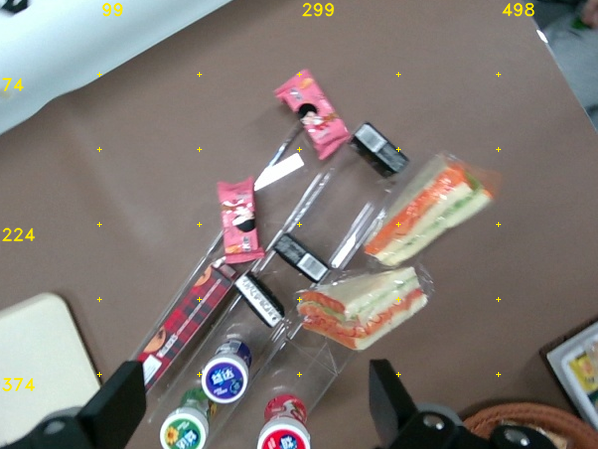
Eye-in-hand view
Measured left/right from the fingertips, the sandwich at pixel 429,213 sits 15.8 cm to the right.
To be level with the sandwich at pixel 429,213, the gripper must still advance 24.6 cm.
